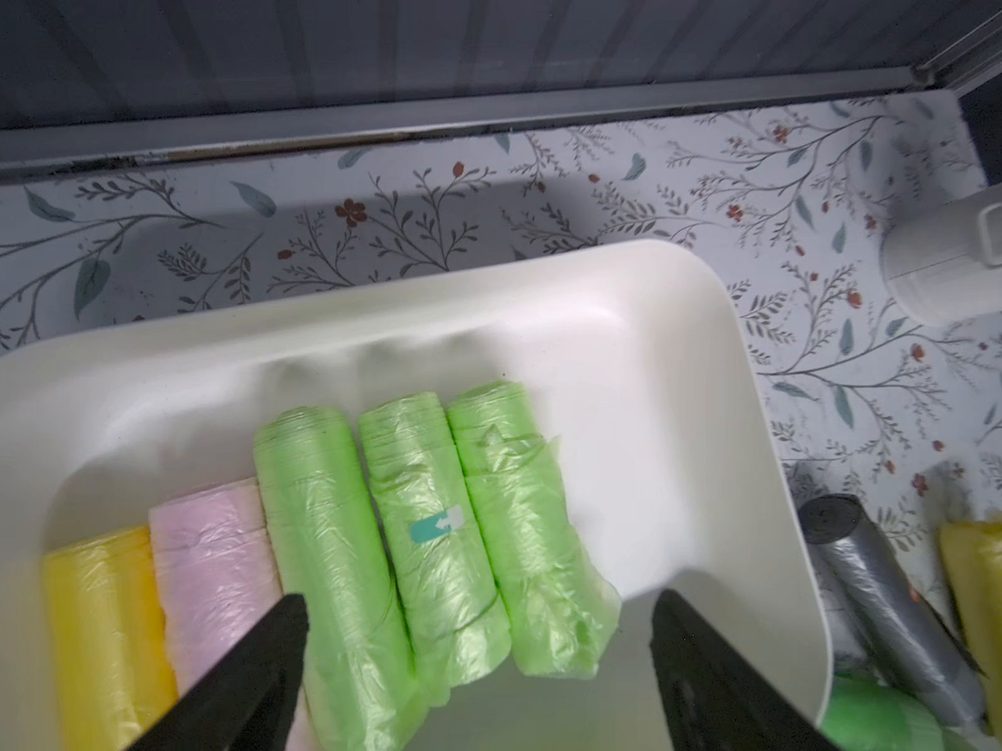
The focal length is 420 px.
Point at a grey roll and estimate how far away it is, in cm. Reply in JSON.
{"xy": [878, 586], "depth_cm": 27.3}
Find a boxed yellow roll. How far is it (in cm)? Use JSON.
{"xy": [97, 618], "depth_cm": 17.6}
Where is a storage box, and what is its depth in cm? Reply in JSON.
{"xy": [169, 390], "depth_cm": 22.5}
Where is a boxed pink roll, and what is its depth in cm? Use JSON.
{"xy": [215, 559], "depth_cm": 18.6}
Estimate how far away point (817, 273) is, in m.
0.351
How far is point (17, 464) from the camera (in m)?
0.181
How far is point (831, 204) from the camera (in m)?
0.365
